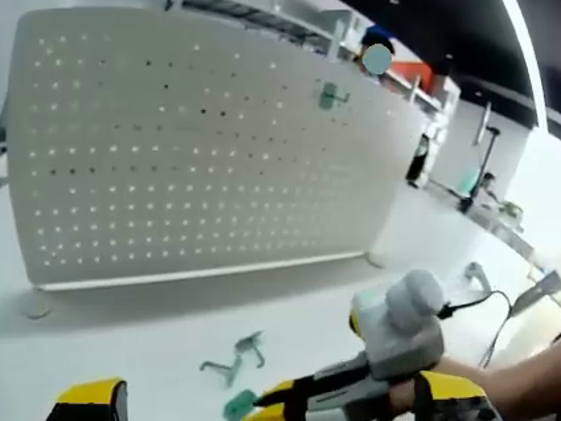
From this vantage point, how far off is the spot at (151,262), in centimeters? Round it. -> 37 cm.
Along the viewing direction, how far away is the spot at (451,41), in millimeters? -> 2732 mm.
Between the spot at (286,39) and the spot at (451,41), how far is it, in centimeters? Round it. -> 223 cm.
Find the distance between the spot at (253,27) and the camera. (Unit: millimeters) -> 2417 mm.
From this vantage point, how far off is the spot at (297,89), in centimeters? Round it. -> 37 cm.
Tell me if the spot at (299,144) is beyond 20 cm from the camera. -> Yes.
